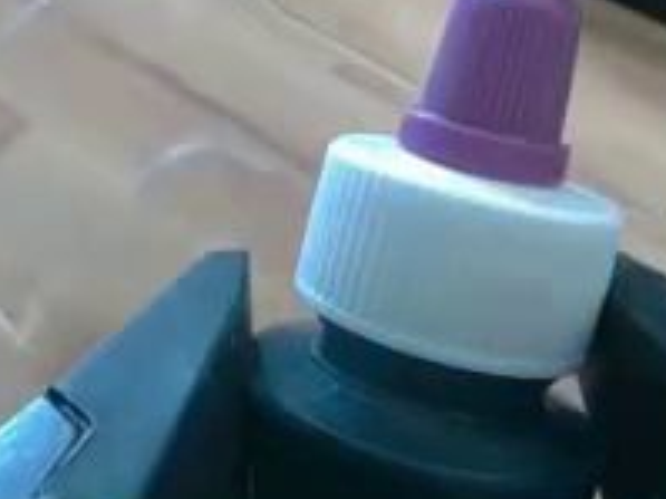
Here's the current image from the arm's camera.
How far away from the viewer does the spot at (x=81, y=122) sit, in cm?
Approx. 43.6 centimetres
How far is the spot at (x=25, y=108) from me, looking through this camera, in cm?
Approx. 44.3 centimetres
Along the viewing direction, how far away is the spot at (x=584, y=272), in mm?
Approx. 92 millimetres
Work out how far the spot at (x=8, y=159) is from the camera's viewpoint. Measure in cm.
Approx. 42.9 centimetres
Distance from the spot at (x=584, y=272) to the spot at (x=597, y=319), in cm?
Approx. 0.8 centimetres
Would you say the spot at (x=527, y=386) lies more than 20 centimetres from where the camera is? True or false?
False
